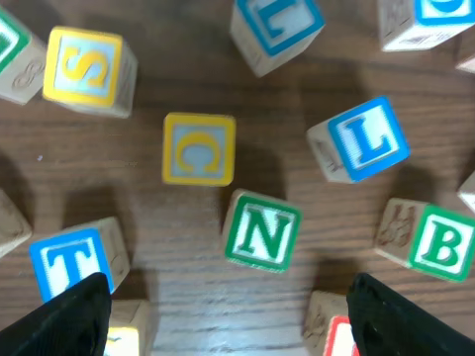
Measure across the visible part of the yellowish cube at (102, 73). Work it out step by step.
True span ≈ 3.8 cm
Endpoints: (47, 66), (135, 78)
Span in the image = √((135 - 47)² + (78 - 66)²) = 89 px
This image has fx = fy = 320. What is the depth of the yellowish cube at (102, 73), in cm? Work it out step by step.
Distance = focal length · true span / span in the image = 320 · 3.8 / 89 = 13.7 cm
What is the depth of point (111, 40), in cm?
13.4
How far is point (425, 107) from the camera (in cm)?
17.4
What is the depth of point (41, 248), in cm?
13.5
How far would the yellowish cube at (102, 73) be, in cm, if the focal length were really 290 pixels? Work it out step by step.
Distance = focal length · true span / span in the image = 290 · 3.8 / 89 = 12.4 cm
